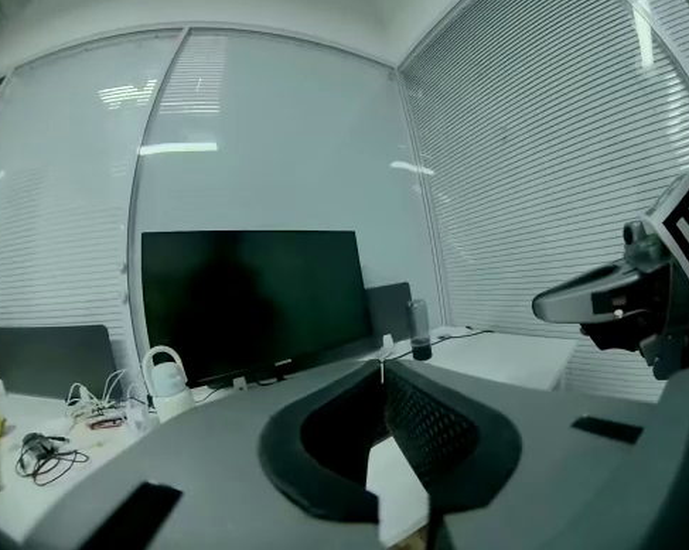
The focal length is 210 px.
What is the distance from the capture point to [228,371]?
18.97 inches

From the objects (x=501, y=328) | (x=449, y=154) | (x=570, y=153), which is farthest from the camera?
(x=449, y=154)

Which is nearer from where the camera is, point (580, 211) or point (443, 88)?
point (580, 211)

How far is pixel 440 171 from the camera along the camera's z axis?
3.090 feet

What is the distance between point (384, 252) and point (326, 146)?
53.9 centimetres

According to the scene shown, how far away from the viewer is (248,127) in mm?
734

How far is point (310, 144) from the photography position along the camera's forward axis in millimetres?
822

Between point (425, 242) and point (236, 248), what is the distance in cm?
82.9

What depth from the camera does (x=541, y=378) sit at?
1.169 feet

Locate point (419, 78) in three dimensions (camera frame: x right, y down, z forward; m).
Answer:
(0.418, -1.230, 0.952)

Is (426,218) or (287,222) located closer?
(287,222)

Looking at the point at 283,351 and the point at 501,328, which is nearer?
the point at 283,351

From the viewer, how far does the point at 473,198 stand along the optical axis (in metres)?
0.792

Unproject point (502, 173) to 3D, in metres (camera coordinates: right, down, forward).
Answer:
(0.621, -0.406, 0.642)

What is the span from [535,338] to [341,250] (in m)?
0.751

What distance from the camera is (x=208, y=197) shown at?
0.681 metres

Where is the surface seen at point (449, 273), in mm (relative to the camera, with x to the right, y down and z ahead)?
(519, -1, 977)

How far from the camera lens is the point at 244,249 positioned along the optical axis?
0.543 m

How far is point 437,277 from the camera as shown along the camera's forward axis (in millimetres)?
1007

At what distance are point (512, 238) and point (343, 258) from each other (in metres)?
0.653

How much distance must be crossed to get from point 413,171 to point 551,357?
1029mm

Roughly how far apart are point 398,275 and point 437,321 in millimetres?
330

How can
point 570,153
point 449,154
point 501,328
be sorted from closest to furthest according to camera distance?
point 570,153, point 501,328, point 449,154
